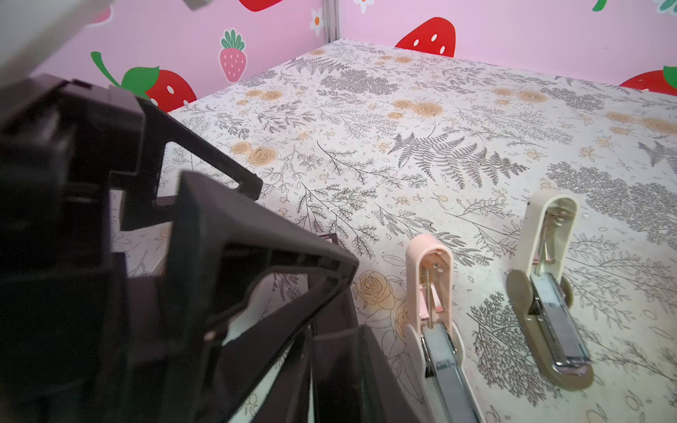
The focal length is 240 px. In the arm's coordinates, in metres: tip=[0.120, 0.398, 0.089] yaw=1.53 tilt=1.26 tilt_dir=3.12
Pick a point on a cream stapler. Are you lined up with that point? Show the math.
Cream stapler: pixel (539, 288)
Going straight down, the gripper lands at: (342, 386)
Gap right in the image ≈ 0.136 m
Gap up in the image ≈ 0.045 m
Image right, in the arm's axes = (cos(yaw), sin(yaw)) = (cos(1.53), sin(1.53)) = (0.041, 0.999)
Image up, in the arm's axes = (-sin(yaw), cos(yaw)) = (-0.999, 0.041)
Move = gap right × image right + gap up × image up = 0.136 × (0.041, 0.999) + 0.045 × (-0.999, 0.041) = (-0.039, 0.138) m
Target = tip + move = (0.120, 0.398) + (-0.039, 0.138) = (0.081, 0.536) m
Distance to move = √((-0.039)² + 0.138²) = 0.143 m
Lined up (within 0.02 m)? 0.143 ≥ 0.02, so no
